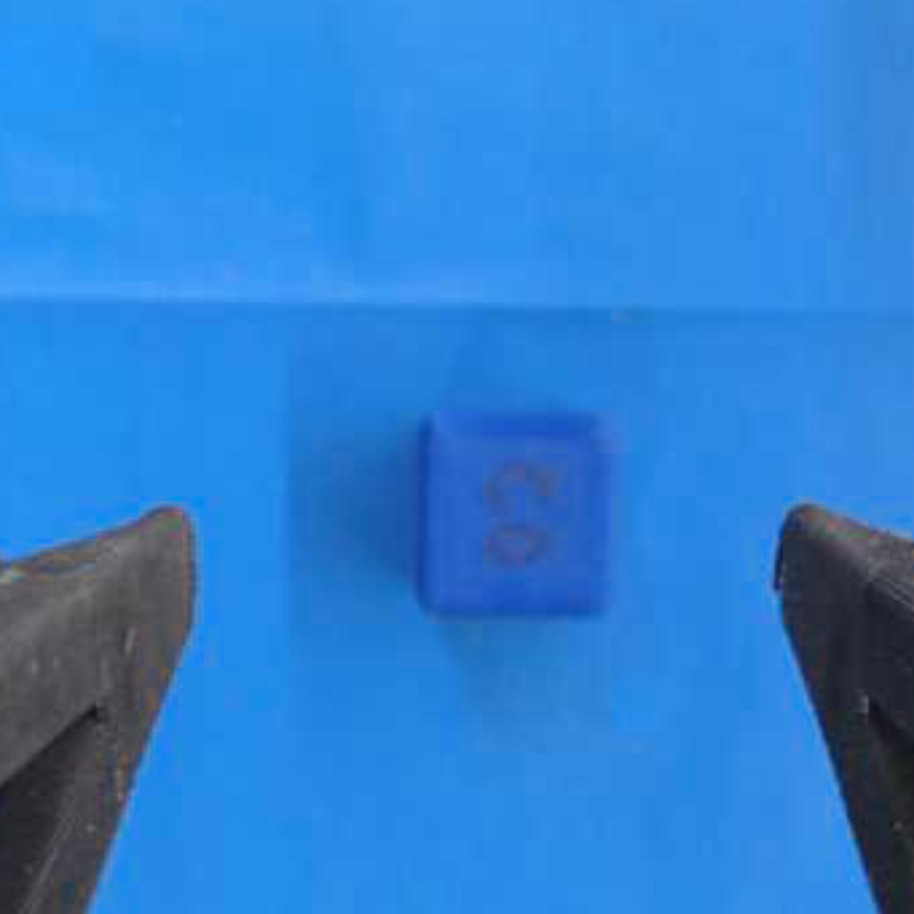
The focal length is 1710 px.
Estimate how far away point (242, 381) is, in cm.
37.9
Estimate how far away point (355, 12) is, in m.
0.377
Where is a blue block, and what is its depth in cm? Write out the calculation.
Location: (510, 515)
Edges: (513, 411), (513, 615)
Size in pixels = 615 - 411 = 204 px
Real size ≈ 4.1 cm
Distance = focal length * real size / size in pixels = 1710 * 4.1 / 204 = 34.4 cm
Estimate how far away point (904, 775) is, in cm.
13.8
